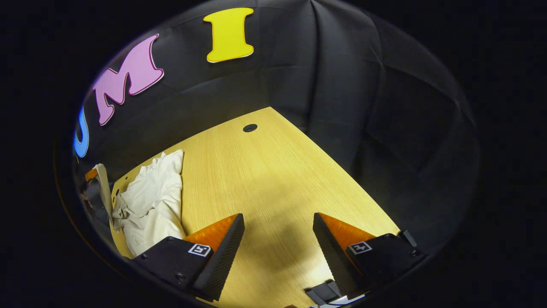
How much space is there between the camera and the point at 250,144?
41.7 cm

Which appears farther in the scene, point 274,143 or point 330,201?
point 274,143

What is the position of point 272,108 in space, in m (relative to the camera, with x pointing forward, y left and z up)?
(0.591, 0.010, 0.253)

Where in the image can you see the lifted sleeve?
(102, 183)

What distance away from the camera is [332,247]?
0.244 feet

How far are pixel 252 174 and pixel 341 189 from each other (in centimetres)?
20.8

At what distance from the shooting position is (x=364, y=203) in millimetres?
214

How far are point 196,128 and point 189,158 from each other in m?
0.177

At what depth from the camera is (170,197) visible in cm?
27.3

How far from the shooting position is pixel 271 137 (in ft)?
1.391

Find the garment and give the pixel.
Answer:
(149, 196)

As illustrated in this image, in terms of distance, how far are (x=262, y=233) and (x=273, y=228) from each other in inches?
0.93

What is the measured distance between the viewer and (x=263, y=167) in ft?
1.108

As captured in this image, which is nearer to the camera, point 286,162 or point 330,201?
point 330,201

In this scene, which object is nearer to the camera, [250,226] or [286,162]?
[250,226]

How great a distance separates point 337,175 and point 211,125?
1.772ft

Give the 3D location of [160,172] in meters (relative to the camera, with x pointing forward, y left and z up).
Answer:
(0.367, 0.412, -0.061)

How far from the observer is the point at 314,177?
0.290 m

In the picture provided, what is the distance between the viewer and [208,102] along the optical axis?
1.484ft
